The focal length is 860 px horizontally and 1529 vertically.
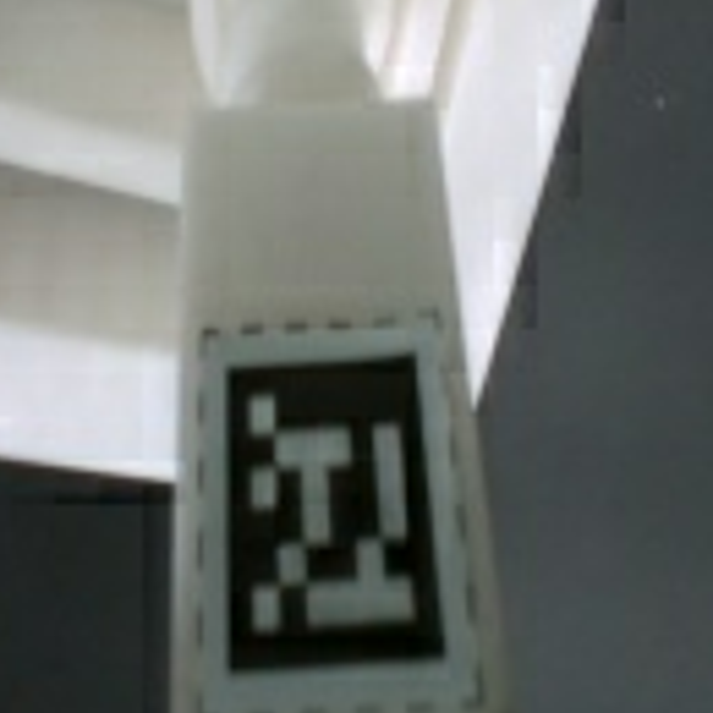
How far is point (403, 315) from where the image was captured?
0.08 meters

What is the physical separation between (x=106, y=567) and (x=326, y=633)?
0.16 meters

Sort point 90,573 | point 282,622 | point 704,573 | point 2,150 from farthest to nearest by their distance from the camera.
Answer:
point 704,573 → point 90,573 → point 2,150 → point 282,622

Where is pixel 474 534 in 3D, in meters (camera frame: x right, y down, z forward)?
(0.010, 0.009, 0.077)

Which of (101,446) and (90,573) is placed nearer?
(101,446)

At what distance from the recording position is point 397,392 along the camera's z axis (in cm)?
8.0

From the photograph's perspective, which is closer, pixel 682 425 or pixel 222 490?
pixel 222 490

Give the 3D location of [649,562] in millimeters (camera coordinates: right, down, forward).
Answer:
(83, 33, 254)

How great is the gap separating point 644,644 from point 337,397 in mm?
214

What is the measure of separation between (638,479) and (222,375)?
183 mm

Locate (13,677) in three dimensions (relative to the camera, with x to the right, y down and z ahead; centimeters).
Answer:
(-9.6, 5.1, 23.5)

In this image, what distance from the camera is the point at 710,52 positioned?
0.19m

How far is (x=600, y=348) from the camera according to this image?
0.717ft

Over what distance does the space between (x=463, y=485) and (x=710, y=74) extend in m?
0.14

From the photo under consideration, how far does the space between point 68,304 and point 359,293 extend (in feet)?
0.29

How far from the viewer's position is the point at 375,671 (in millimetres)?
72

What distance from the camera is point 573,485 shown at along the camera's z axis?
0.775ft

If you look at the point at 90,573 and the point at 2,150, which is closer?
the point at 2,150

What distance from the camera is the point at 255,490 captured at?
7.6 centimetres

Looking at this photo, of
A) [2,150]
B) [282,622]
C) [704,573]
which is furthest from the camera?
[704,573]

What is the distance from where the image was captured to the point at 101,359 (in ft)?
0.51

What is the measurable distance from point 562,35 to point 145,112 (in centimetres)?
7.2

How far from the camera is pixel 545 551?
0.806 ft
